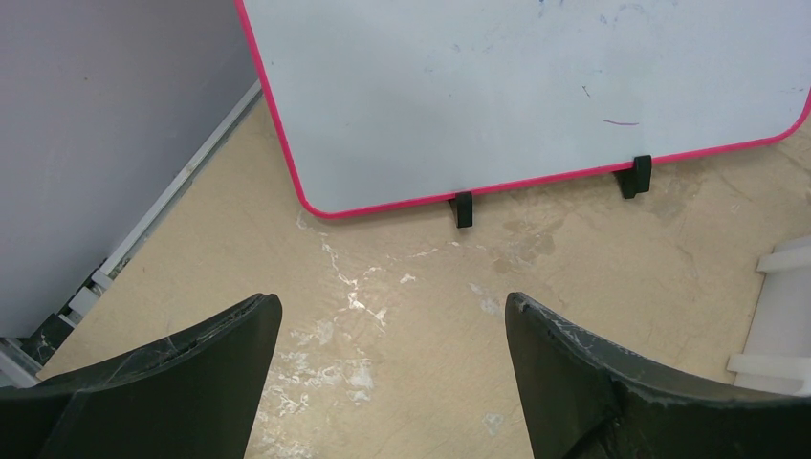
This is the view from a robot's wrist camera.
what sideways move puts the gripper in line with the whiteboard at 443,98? Right: 0.031 m
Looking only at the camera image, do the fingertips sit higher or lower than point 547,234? Lower
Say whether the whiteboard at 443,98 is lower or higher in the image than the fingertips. Higher
